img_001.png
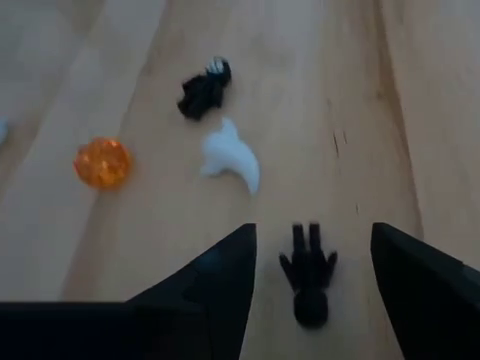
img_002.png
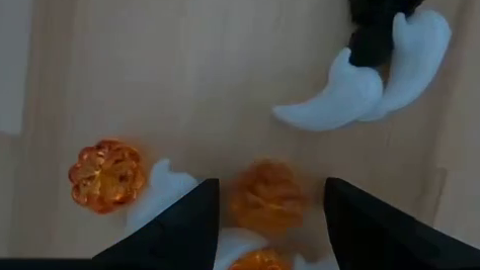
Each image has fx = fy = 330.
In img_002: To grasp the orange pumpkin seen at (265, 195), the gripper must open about 2.6 cm.
